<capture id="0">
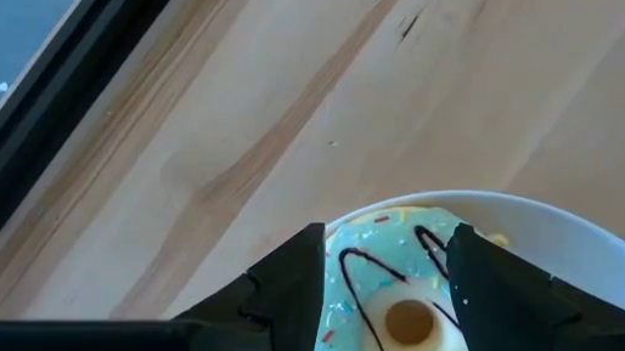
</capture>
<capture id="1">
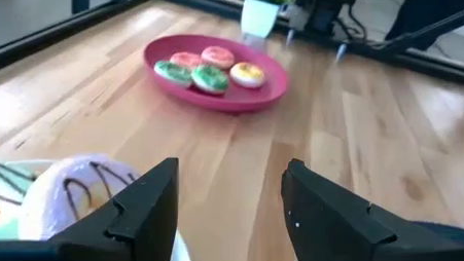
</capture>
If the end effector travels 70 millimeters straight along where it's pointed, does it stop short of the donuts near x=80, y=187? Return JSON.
{"result": false}

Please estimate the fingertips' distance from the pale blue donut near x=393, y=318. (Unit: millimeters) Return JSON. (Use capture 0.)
{"result_mm": 20}

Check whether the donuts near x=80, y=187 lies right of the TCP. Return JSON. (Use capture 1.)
{"result": false}

